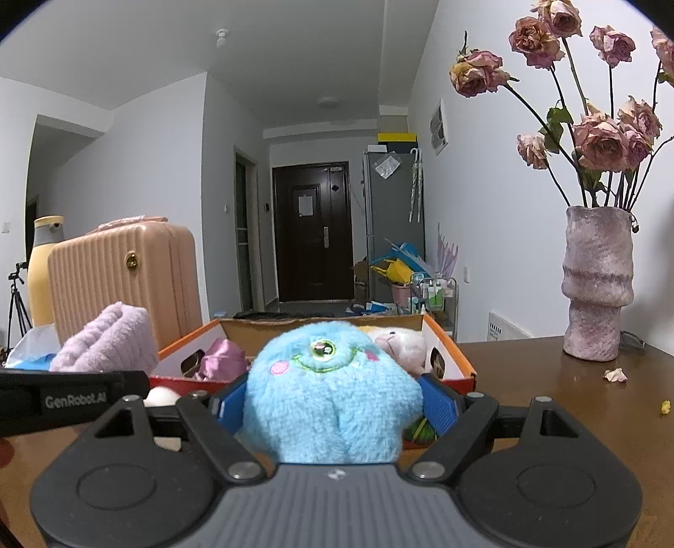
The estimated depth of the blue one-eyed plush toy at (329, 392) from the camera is 123 mm.
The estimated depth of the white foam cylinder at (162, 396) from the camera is 243 mm.
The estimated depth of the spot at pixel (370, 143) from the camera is 4212 mm.
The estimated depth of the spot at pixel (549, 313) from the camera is 841 mm.
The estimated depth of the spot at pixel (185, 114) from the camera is 2283 mm.
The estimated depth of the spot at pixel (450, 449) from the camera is 64 mm.
